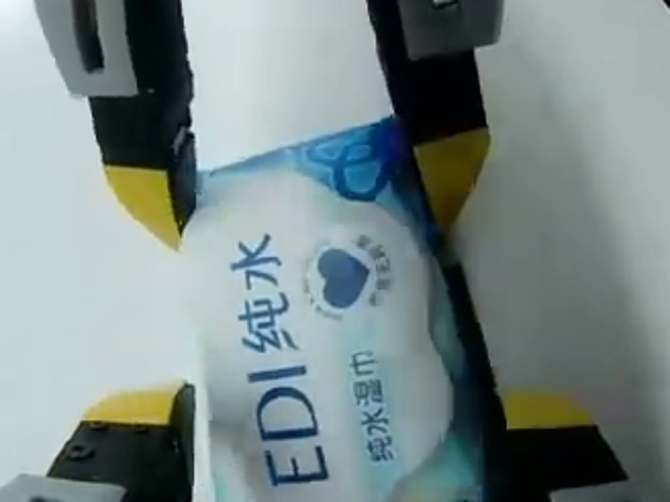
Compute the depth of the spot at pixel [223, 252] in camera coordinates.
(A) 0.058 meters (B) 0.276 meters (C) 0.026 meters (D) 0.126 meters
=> (D) 0.126 meters
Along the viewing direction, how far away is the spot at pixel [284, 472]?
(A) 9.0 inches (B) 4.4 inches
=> (B) 4.4 inches
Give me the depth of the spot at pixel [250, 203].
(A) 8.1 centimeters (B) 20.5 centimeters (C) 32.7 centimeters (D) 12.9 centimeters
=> (D) 12.9 centimeters
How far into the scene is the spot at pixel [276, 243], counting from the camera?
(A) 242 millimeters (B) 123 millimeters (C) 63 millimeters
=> (B) 123 millimeters
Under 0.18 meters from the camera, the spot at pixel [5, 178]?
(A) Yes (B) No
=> (B) No
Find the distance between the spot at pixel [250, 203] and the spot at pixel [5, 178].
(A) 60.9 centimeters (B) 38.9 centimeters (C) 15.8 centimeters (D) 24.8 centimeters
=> (D) 24.8 centimeters
